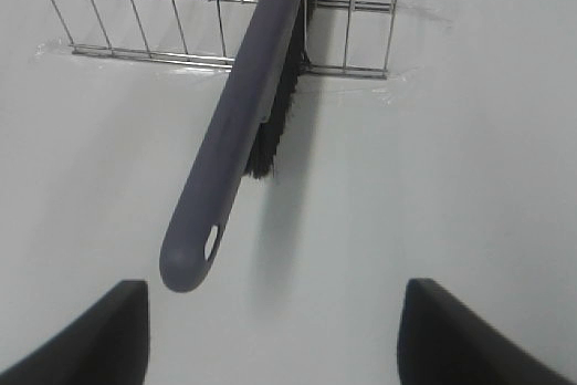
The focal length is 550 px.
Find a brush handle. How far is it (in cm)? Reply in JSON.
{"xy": [201, 212], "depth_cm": 30.8}
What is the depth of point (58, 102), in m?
0.508
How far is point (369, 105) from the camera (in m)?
0.494
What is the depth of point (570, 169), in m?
0.457
